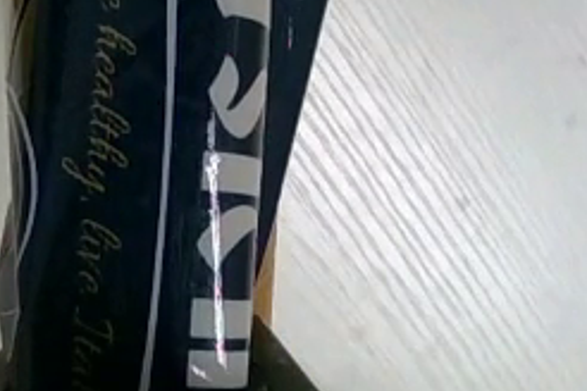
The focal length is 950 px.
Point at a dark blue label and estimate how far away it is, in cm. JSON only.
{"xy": [141, 32], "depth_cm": 10.3}
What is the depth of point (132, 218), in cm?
10.3
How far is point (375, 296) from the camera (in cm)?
28.7
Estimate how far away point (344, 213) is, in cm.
28.3
